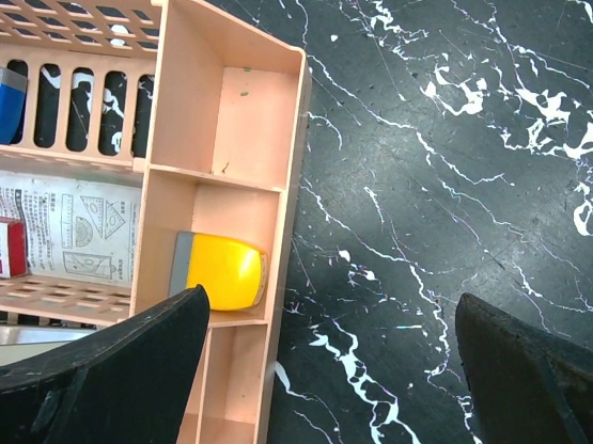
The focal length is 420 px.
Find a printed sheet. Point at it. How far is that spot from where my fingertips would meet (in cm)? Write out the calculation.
Where the fingertips would meet: at (328, 302), depth: about 14.9 cm
Printed sheet: at (64, 220), depth: about 27.5 cm
Ahead = object depth - fingertip depth = 27.5 - 14.9 = 12.6 cm
Right of the fingertips: about -17.7 cm
Down from the fingertips: about -3.8 cm
Straight-line distance = sqrt(ahead^2 + right^2 + down^2) = sqrt(12.6^2 + (-17.7)^2 + (-3.8)^2) = 22.1 cm
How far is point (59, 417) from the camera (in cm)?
7.0
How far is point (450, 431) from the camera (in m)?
0.291
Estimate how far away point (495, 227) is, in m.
0.282
